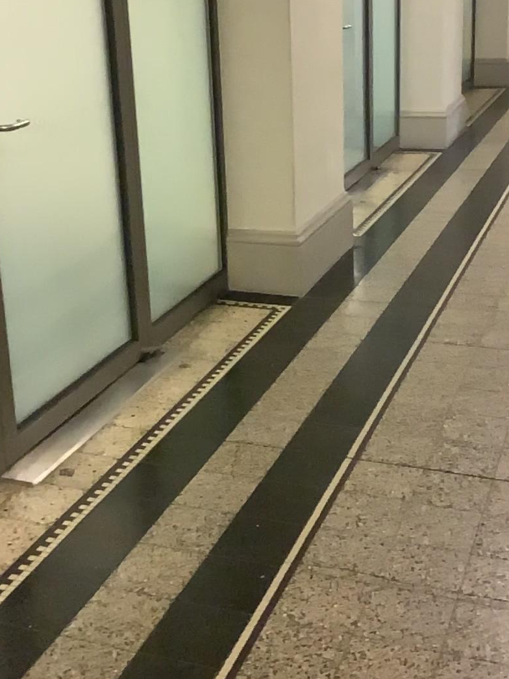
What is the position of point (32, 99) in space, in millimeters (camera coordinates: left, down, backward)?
(693, -746, -3189)

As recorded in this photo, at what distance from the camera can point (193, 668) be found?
2335 millimetres

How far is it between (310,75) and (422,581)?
256 cm

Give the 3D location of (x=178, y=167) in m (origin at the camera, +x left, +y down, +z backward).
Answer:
(0.32, -0.73, -4.37)

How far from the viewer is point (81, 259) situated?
359 centimetres

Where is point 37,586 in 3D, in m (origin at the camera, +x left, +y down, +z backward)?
(0.53, 0.60, -2.63)

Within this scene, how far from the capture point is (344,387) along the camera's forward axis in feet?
12.1

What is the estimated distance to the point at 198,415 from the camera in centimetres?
354

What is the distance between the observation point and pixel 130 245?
3.88 meters

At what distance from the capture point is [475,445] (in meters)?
3.24

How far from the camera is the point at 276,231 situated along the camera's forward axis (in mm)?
4595

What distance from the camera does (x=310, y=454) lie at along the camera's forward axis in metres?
3.24

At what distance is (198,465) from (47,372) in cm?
63

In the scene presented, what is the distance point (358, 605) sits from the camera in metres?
2.52
